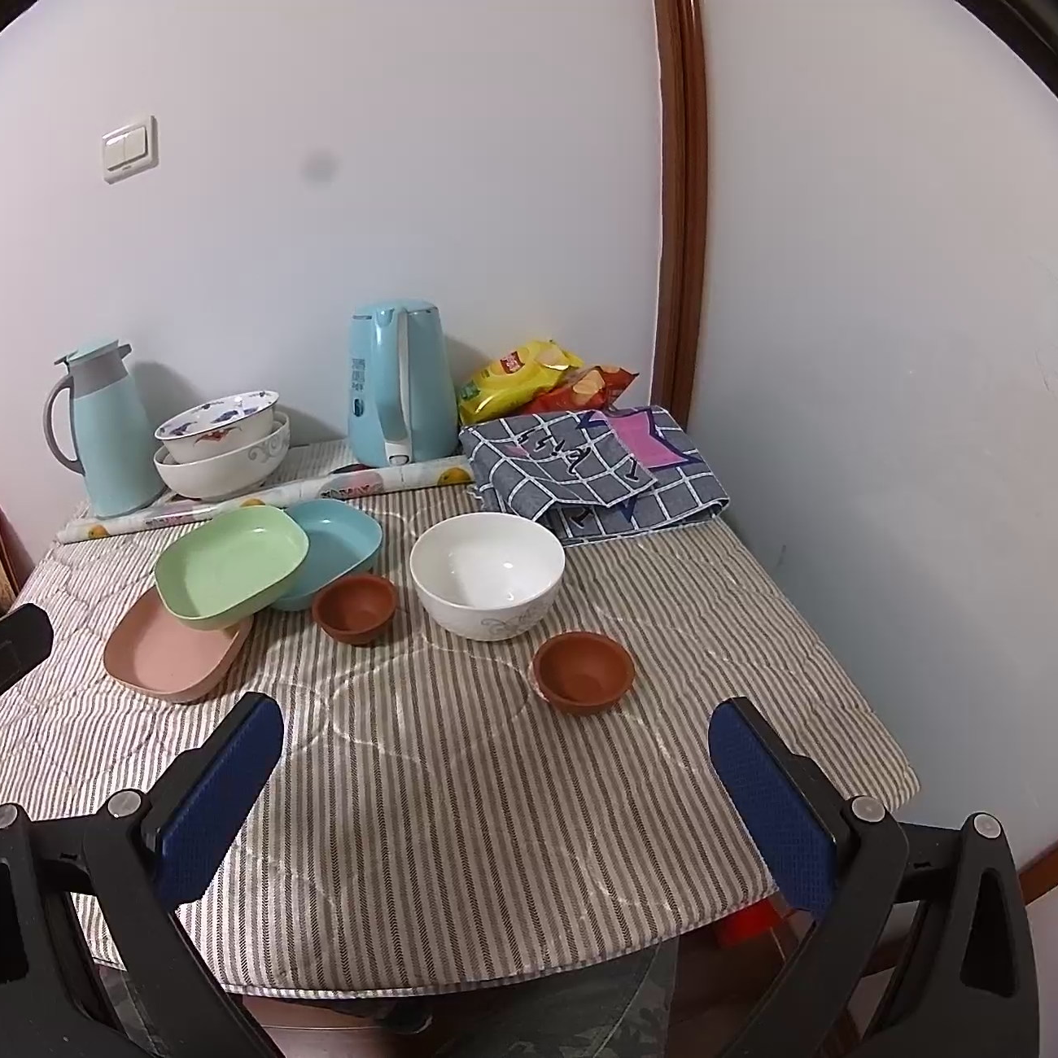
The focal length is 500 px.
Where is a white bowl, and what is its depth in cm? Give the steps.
Pixel: (487, 574)
Endpoints: (408, 558), (559, 592)
Span in pixels = √((559 - 408)² + (592 - 558)²) = 155 px
Actual span ≈ 12.3 cm
Distance from the camera = focal length · actual span / span in pixels = 500 · 12.3 / 155 = 39.7 cm
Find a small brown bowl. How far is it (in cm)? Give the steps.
Pixel: (354, 609)
Endpoints: (326, 632), (391, 583)
Span in pixels = √((391 - 326)² + (632 - 583)²) = 81 px
Actual span ≈ 6.9 cm
Distance from the camera = focal length · actual span / span in pixels = 500 · 6.9 / 81 = 42.6 cm
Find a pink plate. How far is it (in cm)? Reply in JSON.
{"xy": [173, 655], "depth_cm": 37.5}
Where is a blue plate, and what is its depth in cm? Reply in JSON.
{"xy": [336, 540], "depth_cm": 50.3}
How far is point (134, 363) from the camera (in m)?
0.57
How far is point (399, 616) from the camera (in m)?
0.43
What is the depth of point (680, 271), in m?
0.65
